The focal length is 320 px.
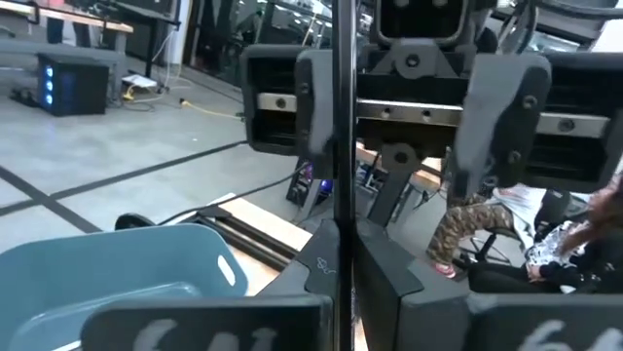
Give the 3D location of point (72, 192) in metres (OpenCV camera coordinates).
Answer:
(-1.474, 0.086, 1.898)

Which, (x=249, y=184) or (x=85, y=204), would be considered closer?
(x=85, y=204)

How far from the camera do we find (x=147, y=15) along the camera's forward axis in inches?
134.65

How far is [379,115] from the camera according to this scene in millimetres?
164

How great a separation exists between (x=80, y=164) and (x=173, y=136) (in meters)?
0.98

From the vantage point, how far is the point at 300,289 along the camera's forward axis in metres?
0.06

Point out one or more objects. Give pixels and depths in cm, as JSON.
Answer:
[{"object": "shaft", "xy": [340, 211], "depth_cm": 10.0}]

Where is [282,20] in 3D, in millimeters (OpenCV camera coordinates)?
(-424, -2091, 4169)

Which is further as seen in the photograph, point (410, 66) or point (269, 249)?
point (269, 249)

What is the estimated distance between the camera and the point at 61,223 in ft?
5.42

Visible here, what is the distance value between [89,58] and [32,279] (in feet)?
10.52

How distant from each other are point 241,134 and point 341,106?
3.83 m

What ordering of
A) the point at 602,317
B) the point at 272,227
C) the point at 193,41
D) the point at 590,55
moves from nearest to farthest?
the point at 602,317, the point at 590,55, the point at 272,227, the point at 193,41

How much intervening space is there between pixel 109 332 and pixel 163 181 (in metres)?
2.54

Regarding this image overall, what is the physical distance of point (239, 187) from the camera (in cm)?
261.3

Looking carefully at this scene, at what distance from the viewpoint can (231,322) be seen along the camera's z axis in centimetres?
3.5

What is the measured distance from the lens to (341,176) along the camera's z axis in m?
0.10

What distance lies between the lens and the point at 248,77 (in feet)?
0.58
